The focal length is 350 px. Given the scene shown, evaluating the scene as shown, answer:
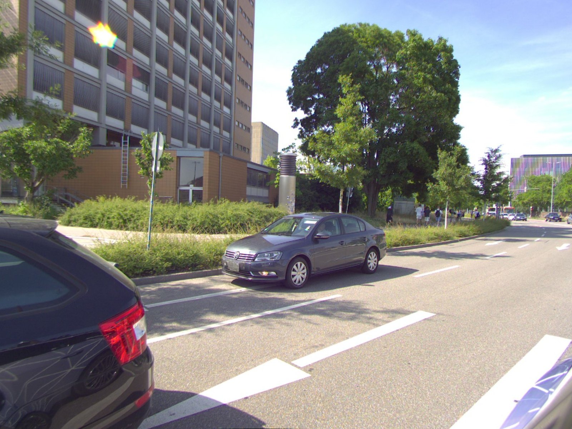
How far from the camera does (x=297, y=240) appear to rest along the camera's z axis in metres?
7.05

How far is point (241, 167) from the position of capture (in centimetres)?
2918

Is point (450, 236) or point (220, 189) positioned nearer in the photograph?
point (450, 236)

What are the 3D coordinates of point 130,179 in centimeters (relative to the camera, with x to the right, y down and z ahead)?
(-1154, -248, 2542)

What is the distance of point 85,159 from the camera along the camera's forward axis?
26.0m

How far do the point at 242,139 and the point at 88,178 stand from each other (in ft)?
119

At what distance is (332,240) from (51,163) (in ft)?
66.6

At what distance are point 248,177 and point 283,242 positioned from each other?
2477 cm

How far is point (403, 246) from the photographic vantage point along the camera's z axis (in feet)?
49.2

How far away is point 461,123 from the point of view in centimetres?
3228

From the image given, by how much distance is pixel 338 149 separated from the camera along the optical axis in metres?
13.3

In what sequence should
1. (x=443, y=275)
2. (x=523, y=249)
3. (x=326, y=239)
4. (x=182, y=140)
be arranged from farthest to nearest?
(x=182, y=140)
(x=523, y=249)
(x=443, y=275)
(x=326, y=239)

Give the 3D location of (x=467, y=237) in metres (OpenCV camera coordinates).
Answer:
(10.60, 1.28, 21.73)

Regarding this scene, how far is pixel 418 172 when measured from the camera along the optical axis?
3510cm

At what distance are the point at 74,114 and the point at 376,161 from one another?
1285 inches

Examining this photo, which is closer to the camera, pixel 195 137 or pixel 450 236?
pixel 450 236

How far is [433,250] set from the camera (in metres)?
14.5

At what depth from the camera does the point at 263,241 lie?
713 centimetres

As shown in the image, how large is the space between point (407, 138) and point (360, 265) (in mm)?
23517

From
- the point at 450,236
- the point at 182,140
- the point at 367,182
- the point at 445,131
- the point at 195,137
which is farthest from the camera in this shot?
the point at 195,137

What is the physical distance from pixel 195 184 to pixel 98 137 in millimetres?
9952

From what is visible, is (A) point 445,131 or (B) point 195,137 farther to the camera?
(B) point 195,137

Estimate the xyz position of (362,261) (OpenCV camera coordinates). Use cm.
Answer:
(179, 106, 860)
